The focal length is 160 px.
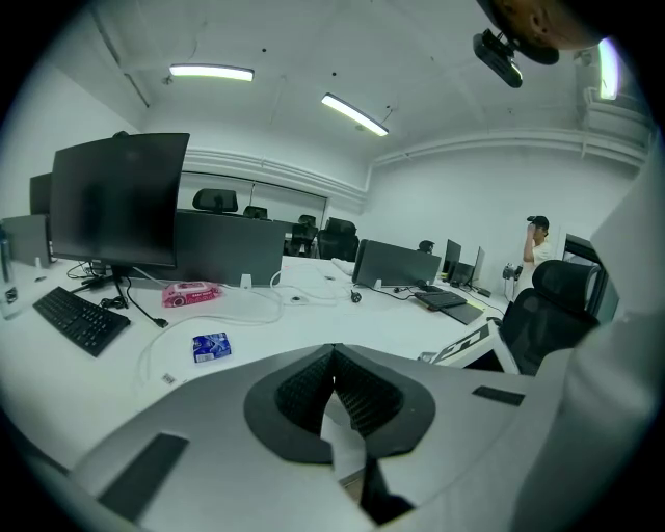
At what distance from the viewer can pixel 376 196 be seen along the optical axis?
11.811 feet

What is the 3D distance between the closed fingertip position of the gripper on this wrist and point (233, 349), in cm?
29.2

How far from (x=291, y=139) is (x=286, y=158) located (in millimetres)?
412

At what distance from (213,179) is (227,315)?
3.723 m

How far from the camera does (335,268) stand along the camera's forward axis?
3.719ft

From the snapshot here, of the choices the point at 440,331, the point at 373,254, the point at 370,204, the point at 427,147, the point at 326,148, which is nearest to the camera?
the point at 440,331

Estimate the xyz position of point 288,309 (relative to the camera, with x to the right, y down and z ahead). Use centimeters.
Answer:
(-13.9, 13.0, 48.3)

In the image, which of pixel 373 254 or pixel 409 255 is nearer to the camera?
pixel 373 254

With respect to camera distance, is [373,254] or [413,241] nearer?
[373,254]

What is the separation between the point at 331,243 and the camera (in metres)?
1.628

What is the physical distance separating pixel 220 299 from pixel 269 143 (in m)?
3.334

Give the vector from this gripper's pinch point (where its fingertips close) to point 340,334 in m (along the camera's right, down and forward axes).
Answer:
(0.015, 0.127, 0.303)

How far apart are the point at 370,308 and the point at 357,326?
0.160m

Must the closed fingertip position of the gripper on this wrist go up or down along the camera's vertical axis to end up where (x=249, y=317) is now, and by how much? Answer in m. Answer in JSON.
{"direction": "down", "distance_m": 0.080}

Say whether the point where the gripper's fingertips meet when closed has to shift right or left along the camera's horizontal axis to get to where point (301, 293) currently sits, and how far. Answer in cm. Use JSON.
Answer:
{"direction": "left", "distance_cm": 12.7}

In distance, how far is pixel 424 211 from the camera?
8.343 feet

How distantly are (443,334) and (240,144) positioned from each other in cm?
375.6

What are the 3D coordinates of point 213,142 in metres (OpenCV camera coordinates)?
(-2.176, -2.320, 2.010)

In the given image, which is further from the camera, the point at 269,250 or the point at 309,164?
the point at 309,164

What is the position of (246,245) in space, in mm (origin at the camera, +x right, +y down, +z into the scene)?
(-296, -80, 506)

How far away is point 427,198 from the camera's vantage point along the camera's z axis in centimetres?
248.2

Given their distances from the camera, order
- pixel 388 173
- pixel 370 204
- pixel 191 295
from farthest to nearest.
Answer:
pixel 370 204 → pixel 388 173 → pixel 191 295

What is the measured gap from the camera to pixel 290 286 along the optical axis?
0.653 m

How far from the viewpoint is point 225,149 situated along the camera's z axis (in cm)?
216.4

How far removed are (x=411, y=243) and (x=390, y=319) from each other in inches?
104.70

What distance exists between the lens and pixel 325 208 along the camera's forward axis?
12.714 feet

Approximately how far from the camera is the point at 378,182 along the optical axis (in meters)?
3.550
